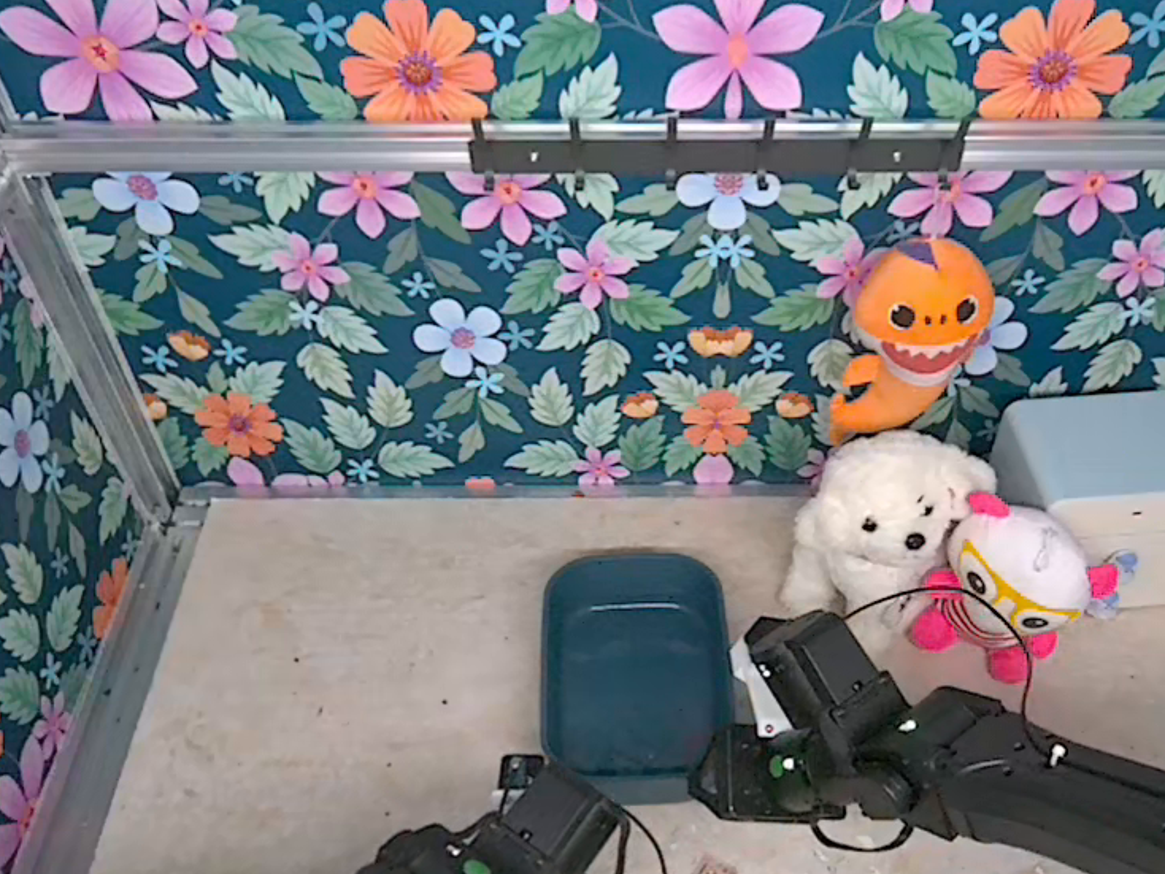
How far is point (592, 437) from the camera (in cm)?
122.1
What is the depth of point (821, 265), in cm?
107.0
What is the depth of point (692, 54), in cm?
91.3
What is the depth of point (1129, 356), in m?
1.145
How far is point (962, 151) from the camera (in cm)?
93.6
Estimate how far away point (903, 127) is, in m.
0.957
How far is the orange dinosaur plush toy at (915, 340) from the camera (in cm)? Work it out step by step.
Edge pixels: (855, 329), (975, 350)
Actual size ≈ 10.5 cm
Size in the image = sqrt((975 - 855)^2 + (350 - 329)^2) = 122 px
Focal length ≈ 1160 px
Depth = focal length * actual size / size in the image = 1160 * 10.5 / 122 = 99.8 cm
